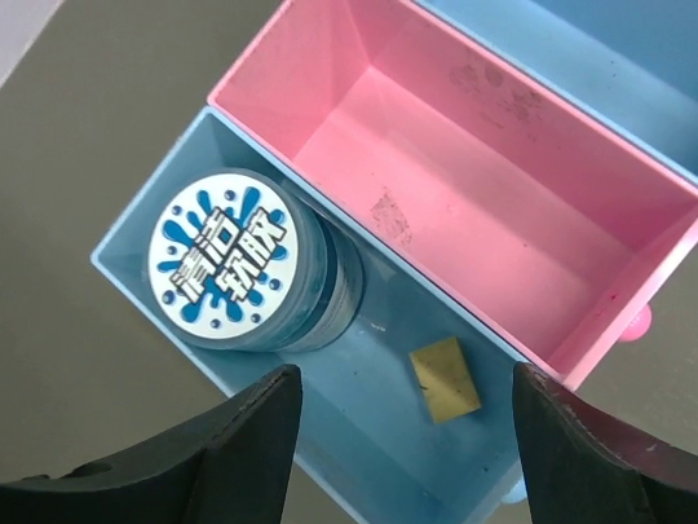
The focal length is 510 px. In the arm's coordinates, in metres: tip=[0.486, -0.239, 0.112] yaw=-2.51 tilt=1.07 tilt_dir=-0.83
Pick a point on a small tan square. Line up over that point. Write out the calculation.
Small tan square: pixel (444, 379)
Going straight down, the gripper lands at: (435, 386)
Gap right in the picture ≈ 0.004 m
Gap up in the picture ≈ 0.003 m
Picture right, in the arm's axes = (cos(yaw), sin(yaw)) = (cos(-2.51), sin(-2.51)) = (-0.807, -0.590)
Picture up, in the arm's axes = (-sin(yaw), cos(yaw)) = (0.590, -0.807)
Move = gap right × picture right + gap up × picture up = 0.004 × (-0.807, -0.590) + 0.003 × (0.590, -0.807) = (-0.001, -0.005) m
Target = tip + move = (0.486, -0.239) + (-0.001, -0.005) = (0.485, -0.244) m
Distance to move = √((-0.001)² + (-0.005)²) = 0.005 m
Already lined up (within 0.02 m)? 0.005 < 0.02, so yes
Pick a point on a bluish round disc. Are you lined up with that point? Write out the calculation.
Bluish round disc: pixel (233, 259)
Going straight down, the gripper lands at: (435, 386)
Gap right in the picture ≈ -0.061 m
Gap up in the picture ≈ 0.041 m
Picture right, in the arm's axes = (cos(yaw), sin(yaw)) = (cos(-2.51), sin(-2.51)) = (-0.807, -0.590)
Picture up, in the arm's axes = (-sin(yaw), cos(yaw)) = (0.590, -0.807)
Move = gap right × picture right + gap up × picture up = -0.061 × (-0.807, -0.590) + 0.041 × (0.590, -0.807) = (0.073, 0.003) m
Target = tip + move = (0.486, -0.239) + (0.073, 0.003) = (0.559, -0.236) m
Distance to move = √(0.073² + 0.003²) = 0.073 m
Lined up (within 0.02 m)? 0.073 ≥ 0.02, so no
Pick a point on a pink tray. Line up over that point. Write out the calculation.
Pink tray: pixel (498, 194)
Going straight down, the gripper lands at: (435, 386)
Gap right in the picture ≈ 0.029 m
Gap up in the picture ≈ 0.089 m
Picture right, in the arm's axes = (cos(yaw), sin(yaw)) = (cos(-2.51), sin(-2.51)) = (-0.807, -0.590)
Picture up, in the arm's axes = (-sin(yaw), cos(yaw)) = (0.590, -0.807)
Move = gap right × picture right + gap up × picture up = 0.029 × (-0.807, -0.590) + 0.089 × (0.590, -0.807) = (0.029, -0.089) m
Target = tip + move = (0.486, -0.239) + (0.029, -0.089) = (0.515, -0.328) m
Distance to move = √(0.029² + (-0.089)²) = 0.094 m
Already lined up (within 0.02 m)? 0.094 ≥ 0.02, so no
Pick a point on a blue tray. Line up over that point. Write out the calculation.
Blue tray: pixel (133, 265)
Going straight down, the gripper lands at: (435, 386)
Gap right in the picture ≈ -0.111 m
Gap up in the picture ≈ 0.045 m
Picture right, in the arm's axes = (cos(yaw), sin(yaw)) = (cos(-2.51), sin(-2.51)) = (-0.807, -0.590)
Picture up, in the arm's axes = (-sin(yaw), cos(yaw)) = (0.590, -0.807)
Move = gap right × picture right + gap up × picture up = -0.111 × (-0.807, -0.590) + 0.045 × (0.590, -0.807) = (0.116, 0.029) m
Target = tip + move = (0.486, -0.239) + (0.116, 0.029) = (0.602, -0.210) m
Distance to move = √(0.116² + 0.029²) = 0.120 m
Already lined up (within 0.02 m)? 0.120 ≥ 0.02, so no
